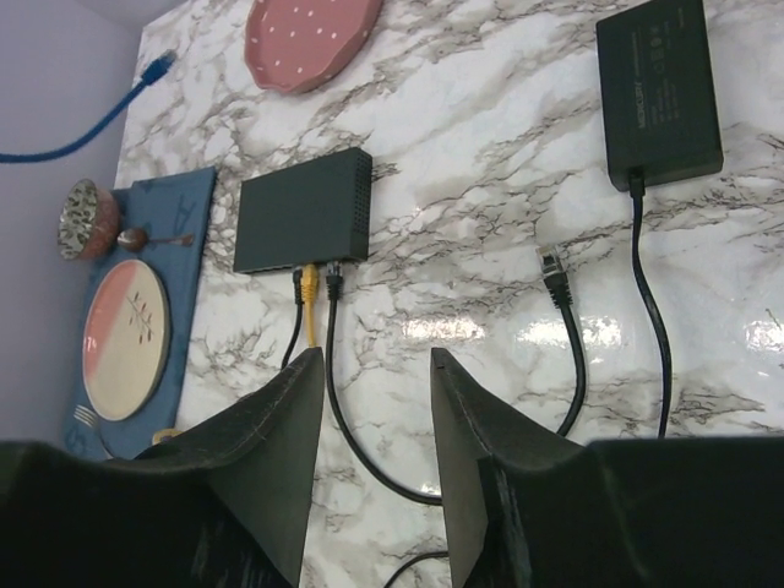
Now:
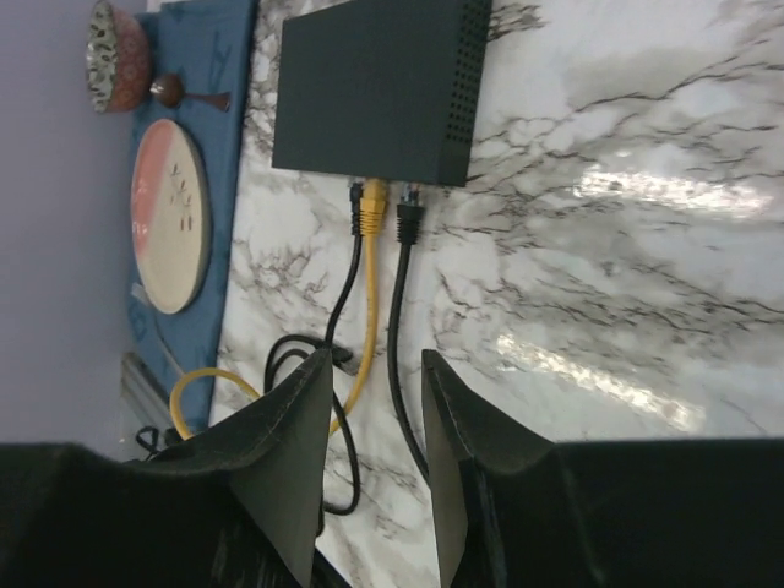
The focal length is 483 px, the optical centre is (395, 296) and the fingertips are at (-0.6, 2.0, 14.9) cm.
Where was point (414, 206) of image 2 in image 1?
[337, 275]
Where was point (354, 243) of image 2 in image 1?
[297, 310]
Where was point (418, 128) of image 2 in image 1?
[336, 227]
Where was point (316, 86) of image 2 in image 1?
[267, 216]
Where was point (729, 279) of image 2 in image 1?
[504, 274]
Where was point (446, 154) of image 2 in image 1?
[354, 240]
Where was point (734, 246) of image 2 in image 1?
[503, 258]
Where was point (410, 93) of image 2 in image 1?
[330, 210]
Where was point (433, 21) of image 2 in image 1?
[340, 172]
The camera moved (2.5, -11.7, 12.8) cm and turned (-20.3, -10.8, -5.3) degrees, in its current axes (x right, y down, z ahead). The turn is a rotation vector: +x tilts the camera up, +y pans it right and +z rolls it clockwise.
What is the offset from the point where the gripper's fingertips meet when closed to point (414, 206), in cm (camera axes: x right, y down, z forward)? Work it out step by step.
In image 1: (337, 275)
Lens distortion: small
With the camera's turn undone = (337, 275) rotated by (20.3, 10.8, 5.3) degrees = (439, 92)
Shift in y = 92 - 206 = -114 px
Pixels from centre = 92 - 296 = -204 px
Depth = (focal length · move down - pixels from centre · move ahead) / shift = (483 · (-11.7) - (-204) · 12.8) / (-114) = (-5651.1 - (-2611.2)) / (-114) = -3039.9 / (-114) = 26.7 cm
Right of the camera = (x - centre x) · depth / focal length = (414 - 395) · 26.7 / 483 = 1.1 cm
Down from the camera = (y - centre y) · depth / focal length = (206 - 296) · 26.7 / 483 = -5.0 cm
From the fingertips = (right, down, depth) - fingertips = (1.1, -5.0, 26.7) - (-0.6, 2.0, 14.9) = (1.7, -7.0, 11.8) cm
Would closing now pinch that exact spot? no
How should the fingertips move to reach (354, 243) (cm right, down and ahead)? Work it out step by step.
In image 1: (297, 310)
Lens distortion: small
With the camera's turn undone = (297, 310) rotated by (20.3, 10.8, 5.3) degrees = (395, 129)
Shift in y = 129 - 243 = -114 px
Pixels from centre = 129 - 296 = -167 px
Depth = (focal length · move down - pixels from centre · move ahead) / shift = (483 · (-11.7) - (-167) · 12.8) / (-114) = (-5651.1 - (-2137.6)) / (-114) = -3513.5 / (-114) = 30.8 cm
Right of the camera = (x - centre x) · depth / focal length = (354 - 395) · 30.8 / 483 = -2.6 cm
Down from the camera = (y - centre y) · depth / focal length = (243 - 296) · 30.8 / 483 = -3.4 cm
From the fingertips = (right, down, depth) - fingertips = (-2.6, -3.4, 30.8) - (-0.6, 2.0, 14.9) = (-2.0, -5.4, 15.9) cm
Would closing now pinch that exact spot? no
